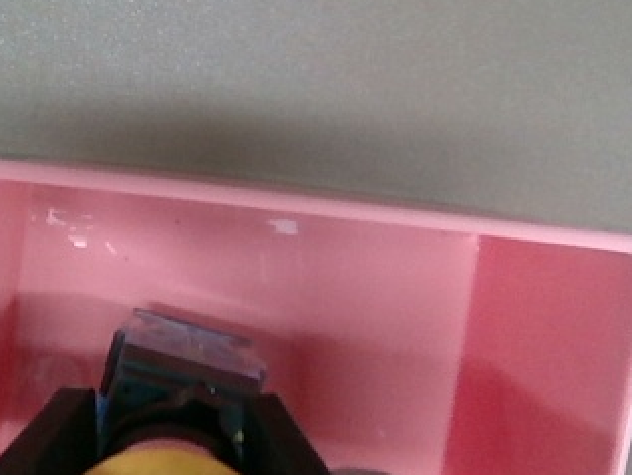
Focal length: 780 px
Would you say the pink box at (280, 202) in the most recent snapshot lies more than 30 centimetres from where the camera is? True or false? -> false
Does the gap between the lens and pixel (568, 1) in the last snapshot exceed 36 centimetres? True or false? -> false
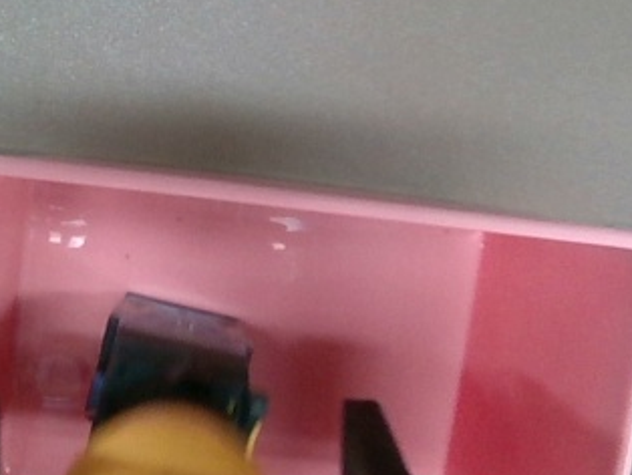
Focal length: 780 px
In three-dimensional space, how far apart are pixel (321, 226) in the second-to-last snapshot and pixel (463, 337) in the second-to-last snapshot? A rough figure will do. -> approx. 5 centimetres
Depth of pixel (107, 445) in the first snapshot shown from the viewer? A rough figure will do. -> approx. 15 centimetres
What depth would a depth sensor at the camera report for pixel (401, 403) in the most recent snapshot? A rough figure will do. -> approx. 24 centimetres
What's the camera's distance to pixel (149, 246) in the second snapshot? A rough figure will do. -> approx. 21 centimetres
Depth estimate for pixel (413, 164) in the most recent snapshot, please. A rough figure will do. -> approx. 22 centimetres
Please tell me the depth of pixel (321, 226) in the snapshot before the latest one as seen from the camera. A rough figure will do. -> approx. 22 centimetres
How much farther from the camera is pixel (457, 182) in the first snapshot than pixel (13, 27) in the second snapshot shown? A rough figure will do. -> 3 centimetres
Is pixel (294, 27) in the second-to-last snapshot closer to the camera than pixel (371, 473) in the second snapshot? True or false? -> false
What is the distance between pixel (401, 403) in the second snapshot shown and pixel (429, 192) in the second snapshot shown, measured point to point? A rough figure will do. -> approx. 6 centimetres
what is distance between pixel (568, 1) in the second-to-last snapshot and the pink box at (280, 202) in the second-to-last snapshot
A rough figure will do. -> approx. 12 centimetres
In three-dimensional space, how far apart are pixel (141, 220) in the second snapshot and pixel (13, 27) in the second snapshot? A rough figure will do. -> approx. 6 centimetres
